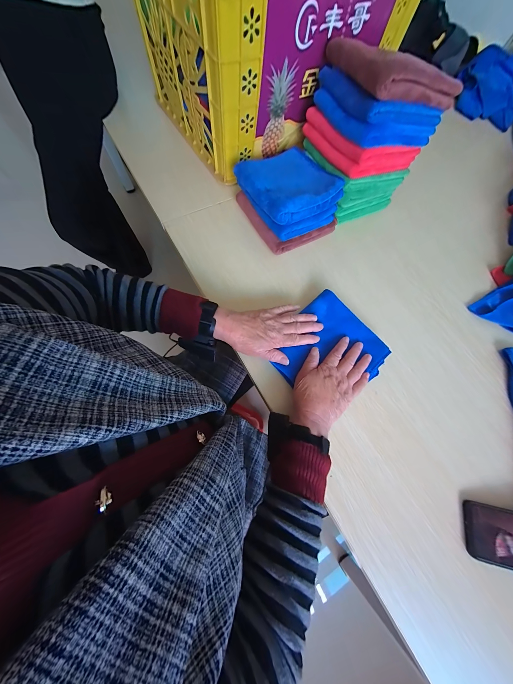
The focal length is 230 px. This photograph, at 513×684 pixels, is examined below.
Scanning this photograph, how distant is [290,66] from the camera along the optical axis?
1.378ft

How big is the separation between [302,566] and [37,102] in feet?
4.483

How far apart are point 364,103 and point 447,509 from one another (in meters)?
0.661

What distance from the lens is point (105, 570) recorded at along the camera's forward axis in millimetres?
116

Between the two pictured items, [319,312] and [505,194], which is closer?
[319,312]

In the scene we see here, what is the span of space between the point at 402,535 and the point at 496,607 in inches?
5.52

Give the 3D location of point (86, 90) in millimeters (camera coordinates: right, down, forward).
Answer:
(-533, -790, 711)

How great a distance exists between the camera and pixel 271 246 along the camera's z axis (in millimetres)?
472

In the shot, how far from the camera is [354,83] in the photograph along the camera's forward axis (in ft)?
1.230

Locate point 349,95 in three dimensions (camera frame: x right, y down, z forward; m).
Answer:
(0.160, -0.423, 0.389)

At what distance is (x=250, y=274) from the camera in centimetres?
48.7

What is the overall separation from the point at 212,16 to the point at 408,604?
89.8 cm

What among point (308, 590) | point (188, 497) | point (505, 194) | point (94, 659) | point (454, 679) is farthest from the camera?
point (505, 194)

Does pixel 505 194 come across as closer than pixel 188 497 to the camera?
No

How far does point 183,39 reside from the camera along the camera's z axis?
1.377ft

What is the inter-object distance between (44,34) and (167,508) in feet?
3.569

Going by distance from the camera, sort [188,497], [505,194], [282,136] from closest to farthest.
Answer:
[188,497] → [282,136] → [505,194]

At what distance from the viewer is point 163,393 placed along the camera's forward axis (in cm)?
21.3

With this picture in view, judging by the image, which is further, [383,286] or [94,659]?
[383,286]

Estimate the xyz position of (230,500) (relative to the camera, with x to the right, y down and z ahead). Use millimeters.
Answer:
(-23, 144, 205)

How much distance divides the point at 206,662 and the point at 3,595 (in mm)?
119

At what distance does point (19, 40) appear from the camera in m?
0.593

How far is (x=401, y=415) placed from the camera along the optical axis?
1.308ft
